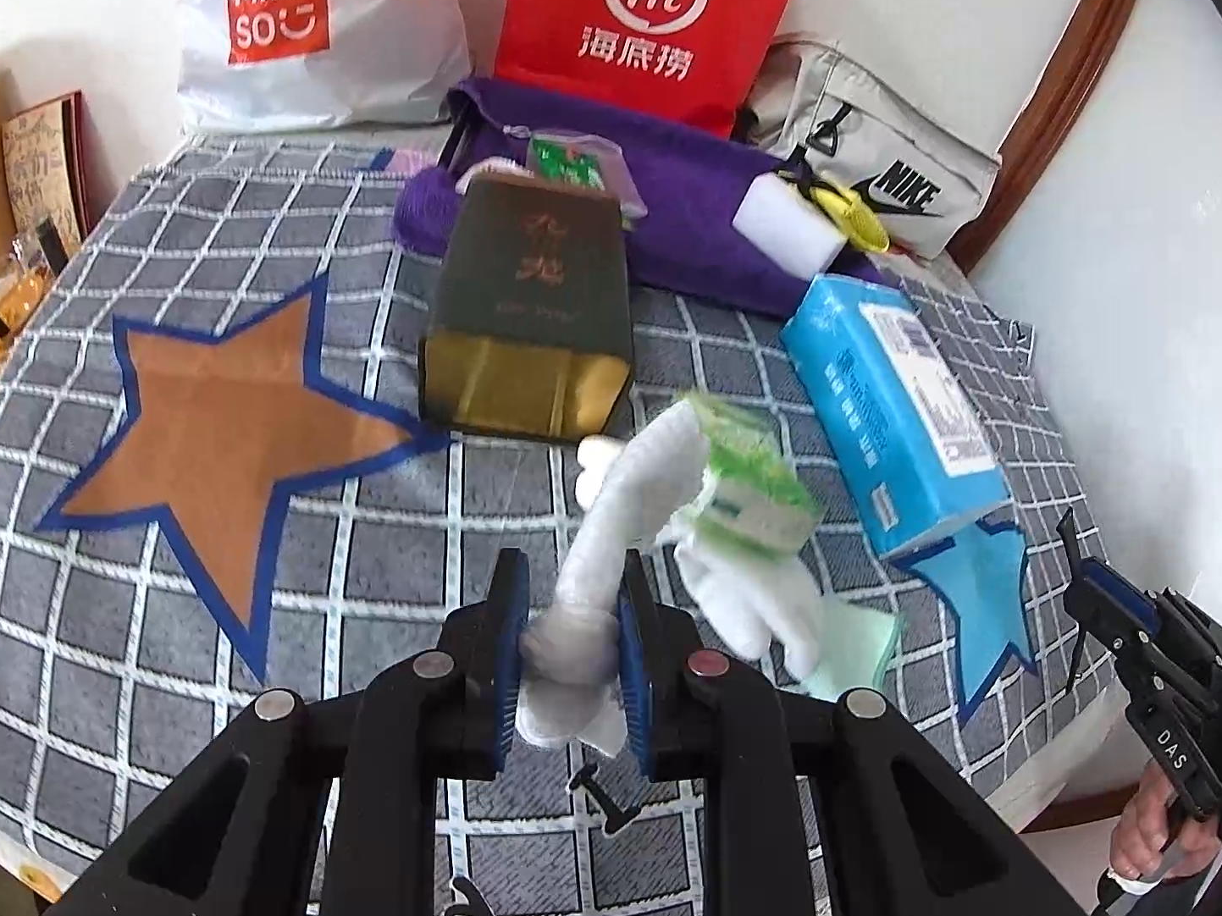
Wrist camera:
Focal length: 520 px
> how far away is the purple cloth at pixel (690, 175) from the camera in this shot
about 40.4 centimeters
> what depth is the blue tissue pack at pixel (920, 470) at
about 20.7 centimeters
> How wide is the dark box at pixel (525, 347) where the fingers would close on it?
about 7.4 centimeters
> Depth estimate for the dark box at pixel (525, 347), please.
about 17.9 centimeters
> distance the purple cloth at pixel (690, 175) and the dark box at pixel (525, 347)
about 32.1 centimeters
